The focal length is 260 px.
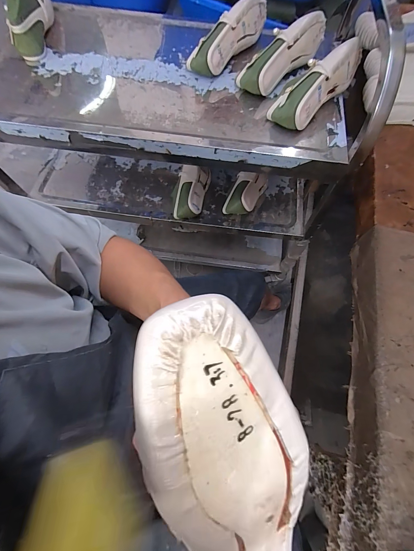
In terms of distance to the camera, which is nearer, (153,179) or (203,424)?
(203,424)

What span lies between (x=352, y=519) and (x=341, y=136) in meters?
0.588

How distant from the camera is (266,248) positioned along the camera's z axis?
38.38 inches

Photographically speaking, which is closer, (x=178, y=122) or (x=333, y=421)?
(x=178, y=122)

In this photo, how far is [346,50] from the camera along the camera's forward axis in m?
0.413

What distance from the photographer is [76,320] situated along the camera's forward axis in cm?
26.8

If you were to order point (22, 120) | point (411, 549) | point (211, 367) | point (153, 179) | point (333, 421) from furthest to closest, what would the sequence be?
point (333, 421) → point (153, 179) → point (22, 120) → point (411, 549) → point (211, 367)

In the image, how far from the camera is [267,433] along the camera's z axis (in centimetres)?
14.4

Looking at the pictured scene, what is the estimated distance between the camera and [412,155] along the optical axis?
467mm

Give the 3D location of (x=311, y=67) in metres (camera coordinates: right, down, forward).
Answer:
(0.196, -0.391, 0.433)

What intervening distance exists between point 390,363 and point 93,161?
0.917 m

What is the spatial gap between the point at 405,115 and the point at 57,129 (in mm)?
700

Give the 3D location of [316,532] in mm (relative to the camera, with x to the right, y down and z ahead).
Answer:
(321, 728, 804)

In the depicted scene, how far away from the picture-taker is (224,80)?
0.532m

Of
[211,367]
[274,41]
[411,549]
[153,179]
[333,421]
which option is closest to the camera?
[211,367]

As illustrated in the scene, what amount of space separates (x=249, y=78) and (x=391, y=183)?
34.9 cm

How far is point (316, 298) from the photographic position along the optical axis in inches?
42.71

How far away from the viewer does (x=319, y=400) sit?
0.965m

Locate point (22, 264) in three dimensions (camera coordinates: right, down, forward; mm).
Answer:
(-154, -12, 236)

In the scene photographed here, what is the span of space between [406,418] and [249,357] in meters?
0.338

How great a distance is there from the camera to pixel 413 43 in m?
0.479

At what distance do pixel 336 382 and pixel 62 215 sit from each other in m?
1.015

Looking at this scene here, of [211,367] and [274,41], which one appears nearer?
[211,367]
